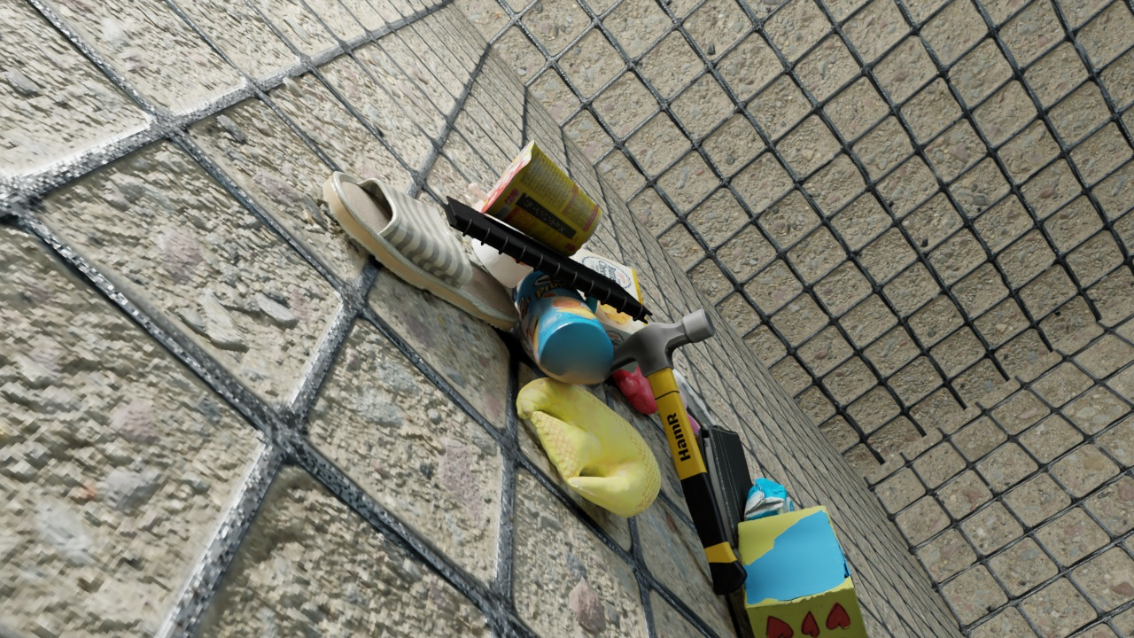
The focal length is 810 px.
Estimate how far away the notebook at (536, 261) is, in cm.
89.1
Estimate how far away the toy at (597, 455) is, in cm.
79.4
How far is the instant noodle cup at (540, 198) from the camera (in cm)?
92.0
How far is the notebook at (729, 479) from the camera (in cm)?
115.0
